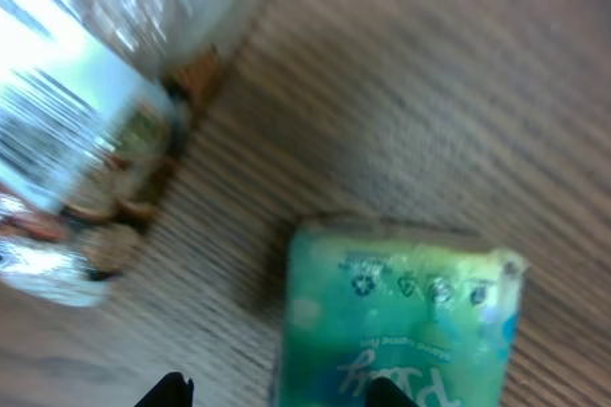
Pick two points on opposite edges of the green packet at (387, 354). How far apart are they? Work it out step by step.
Actual span ≈ 5.3 cm
Edges: (282, 343), (505, 368)
Span in pixels = sqrt((505 - 282)^2 + (368 - 343)^2) = 224 px
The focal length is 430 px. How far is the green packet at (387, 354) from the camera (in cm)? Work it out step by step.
Depth = focal length * actual span / span in pixels = 430 * 5.3 / 224 = 10.2 cm
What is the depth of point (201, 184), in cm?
11.7
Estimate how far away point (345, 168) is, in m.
0.115
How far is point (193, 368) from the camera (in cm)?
12.8
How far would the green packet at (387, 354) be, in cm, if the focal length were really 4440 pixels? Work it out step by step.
Depth = focal length * actual span / span in pixels = 4440 * 5.3 / 224 = 105.1 cm
